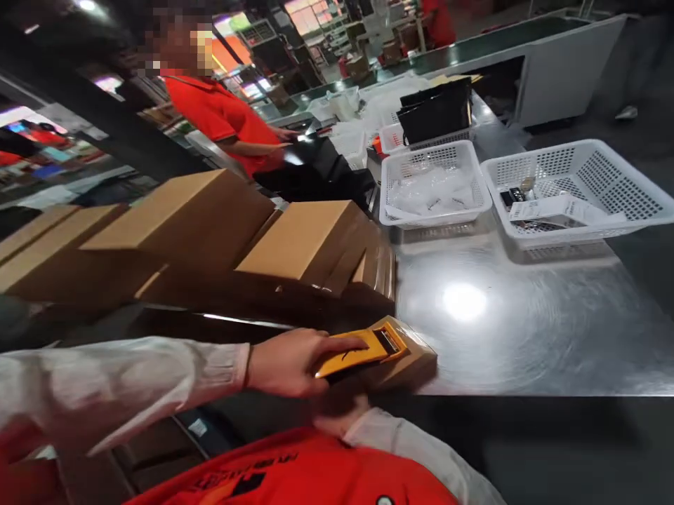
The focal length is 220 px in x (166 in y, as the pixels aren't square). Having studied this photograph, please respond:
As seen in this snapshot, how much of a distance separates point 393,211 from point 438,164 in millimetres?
315

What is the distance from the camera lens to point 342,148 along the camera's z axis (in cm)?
129.2

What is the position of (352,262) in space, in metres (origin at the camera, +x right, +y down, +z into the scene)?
(0.030, 0.025, 0.416)

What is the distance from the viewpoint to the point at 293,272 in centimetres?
33.3

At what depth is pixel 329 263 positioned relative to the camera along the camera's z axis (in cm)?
38.6

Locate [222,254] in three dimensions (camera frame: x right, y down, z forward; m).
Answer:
(-0.186, 0.005, 0.452)

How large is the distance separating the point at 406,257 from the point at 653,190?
1.909 ft

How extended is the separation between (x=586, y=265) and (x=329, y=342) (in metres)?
0.583

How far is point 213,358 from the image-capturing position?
0.843ft

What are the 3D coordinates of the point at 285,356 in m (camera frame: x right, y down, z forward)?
(-0.053, 0.151, 0.267)

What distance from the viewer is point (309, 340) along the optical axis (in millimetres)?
281

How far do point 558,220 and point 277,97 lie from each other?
2760 mm

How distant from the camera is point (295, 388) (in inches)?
9.88

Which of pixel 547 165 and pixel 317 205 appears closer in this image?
pixel 317 205

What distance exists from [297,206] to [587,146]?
2.493 ft

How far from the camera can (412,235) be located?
70.8cm

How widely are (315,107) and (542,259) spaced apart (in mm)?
2010

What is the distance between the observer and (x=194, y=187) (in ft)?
1.326

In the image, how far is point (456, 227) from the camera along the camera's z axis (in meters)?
0.618
